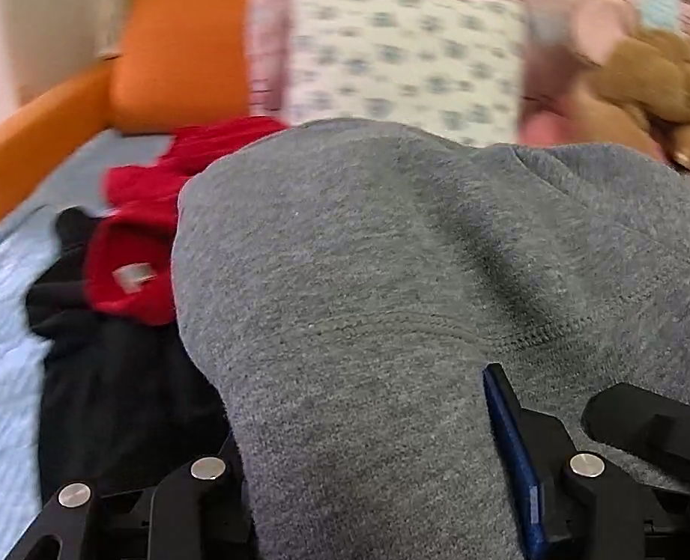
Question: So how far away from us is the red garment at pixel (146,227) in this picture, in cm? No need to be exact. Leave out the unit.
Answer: 49

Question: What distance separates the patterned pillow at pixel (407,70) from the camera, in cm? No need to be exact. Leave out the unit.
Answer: 64

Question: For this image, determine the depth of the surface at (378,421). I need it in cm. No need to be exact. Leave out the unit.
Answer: 8

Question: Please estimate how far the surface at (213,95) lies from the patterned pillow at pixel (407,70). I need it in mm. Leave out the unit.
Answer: 387

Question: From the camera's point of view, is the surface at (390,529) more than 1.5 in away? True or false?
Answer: true

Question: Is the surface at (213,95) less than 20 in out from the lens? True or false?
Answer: false

